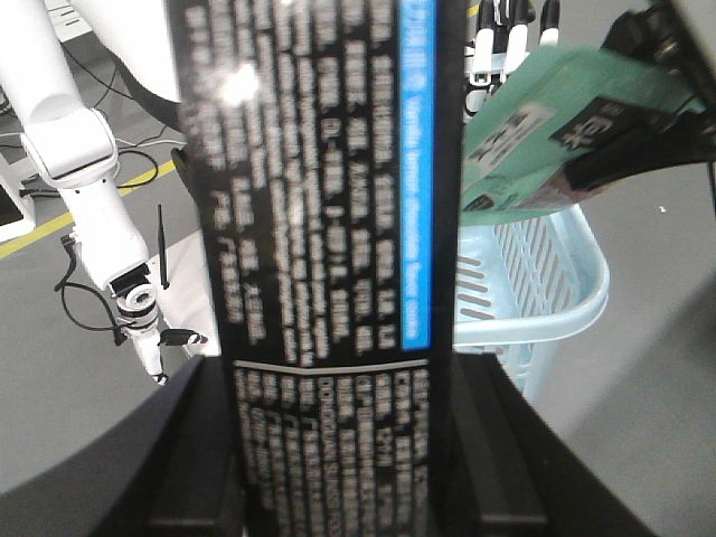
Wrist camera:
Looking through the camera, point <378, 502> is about 8.6 centimeters away.
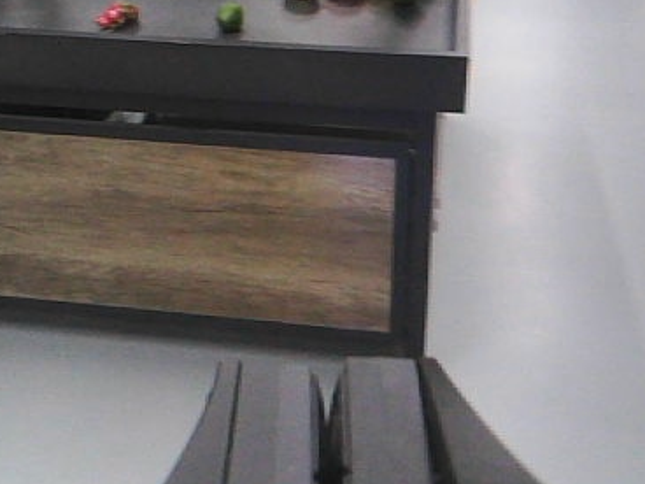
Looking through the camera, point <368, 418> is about 10.8 centimeters away.
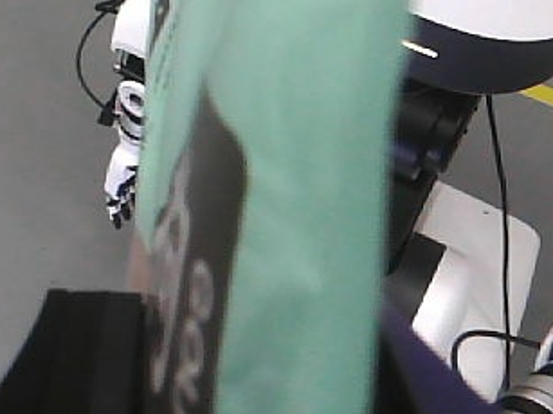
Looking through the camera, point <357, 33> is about 6.7 centimeters away.
